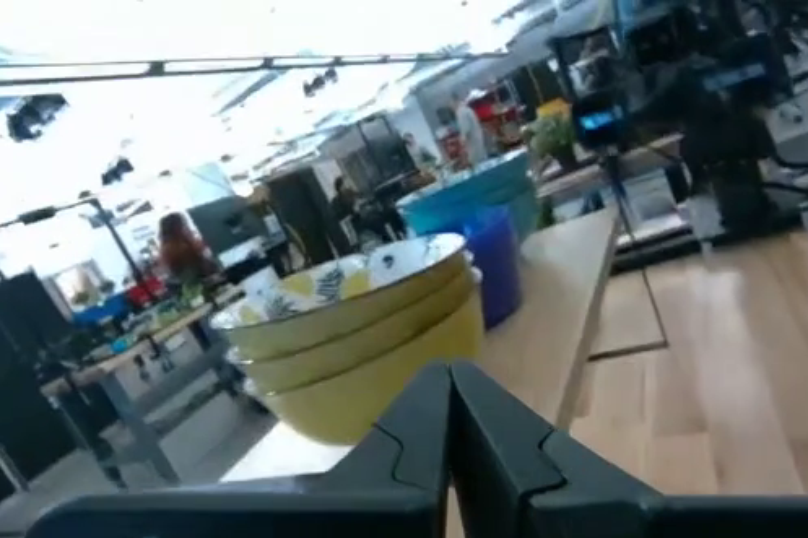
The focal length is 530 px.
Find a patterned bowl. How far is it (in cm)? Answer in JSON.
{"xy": [335, 311], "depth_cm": 19.6}
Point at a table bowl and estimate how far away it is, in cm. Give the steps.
Location: (332, 408)
Opposite edges: (281, 420), (482, 337)
Size in pixels = √((482 - 281)² + (420 - 337)²) = 217 px
Physical size ≈ 9.3 cm
Depth = focal length × physical size / size in pixels = 530 × 9.3 / 217 = 22.7 cm
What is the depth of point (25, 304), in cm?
357.4
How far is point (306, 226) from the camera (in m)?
4.586
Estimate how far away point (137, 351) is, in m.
3.329
